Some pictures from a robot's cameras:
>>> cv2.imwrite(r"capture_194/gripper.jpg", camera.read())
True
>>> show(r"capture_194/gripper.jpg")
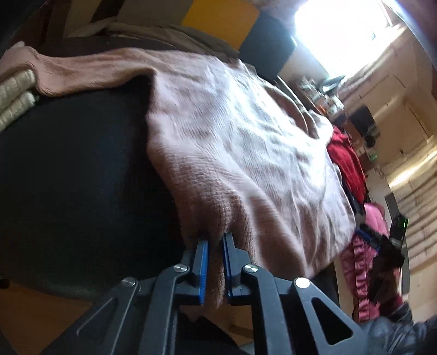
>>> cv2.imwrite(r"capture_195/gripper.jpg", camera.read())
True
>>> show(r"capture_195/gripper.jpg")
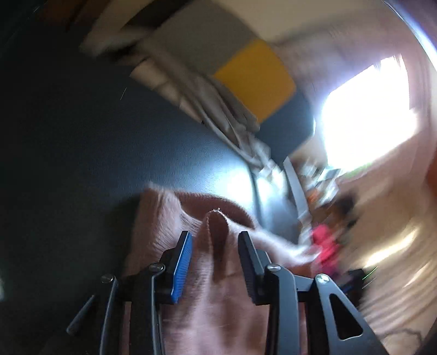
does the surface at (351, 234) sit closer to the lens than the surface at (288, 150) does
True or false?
false
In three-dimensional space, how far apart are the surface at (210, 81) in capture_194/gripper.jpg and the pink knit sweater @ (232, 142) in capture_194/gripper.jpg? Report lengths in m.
about 0.17 metres
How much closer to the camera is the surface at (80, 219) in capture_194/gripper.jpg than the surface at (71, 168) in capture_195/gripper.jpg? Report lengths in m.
0.03 metres
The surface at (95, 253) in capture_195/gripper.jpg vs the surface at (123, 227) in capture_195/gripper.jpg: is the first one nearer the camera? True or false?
true
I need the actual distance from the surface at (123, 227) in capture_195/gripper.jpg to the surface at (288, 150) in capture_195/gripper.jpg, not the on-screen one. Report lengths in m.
about 1.09 metres
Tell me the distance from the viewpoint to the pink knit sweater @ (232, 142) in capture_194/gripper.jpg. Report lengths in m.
about 0.21 metres
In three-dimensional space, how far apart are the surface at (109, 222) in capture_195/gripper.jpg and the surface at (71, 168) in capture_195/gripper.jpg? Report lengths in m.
about 0.07 metres
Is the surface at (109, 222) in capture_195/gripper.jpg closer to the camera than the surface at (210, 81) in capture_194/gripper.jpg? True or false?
true
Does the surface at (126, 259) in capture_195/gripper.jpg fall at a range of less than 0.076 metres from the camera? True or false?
false
